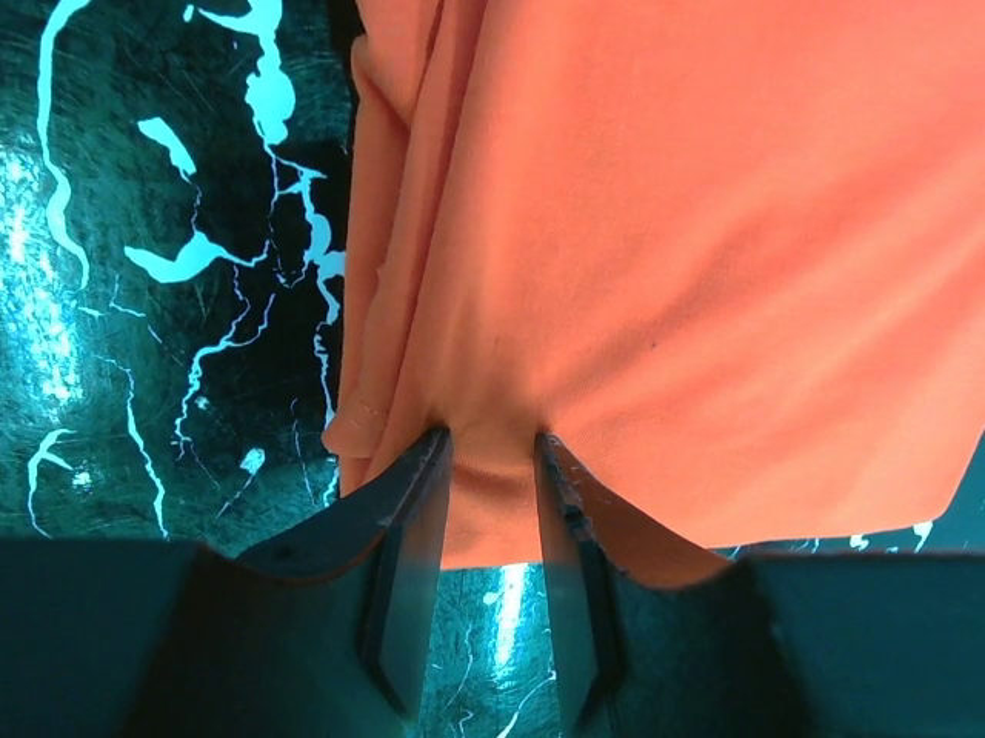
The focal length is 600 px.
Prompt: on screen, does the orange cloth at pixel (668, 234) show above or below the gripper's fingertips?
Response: Above

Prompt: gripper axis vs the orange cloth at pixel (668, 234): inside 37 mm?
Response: No

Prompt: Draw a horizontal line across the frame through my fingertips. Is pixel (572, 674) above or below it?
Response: Below

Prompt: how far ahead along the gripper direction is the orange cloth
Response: 34 mm

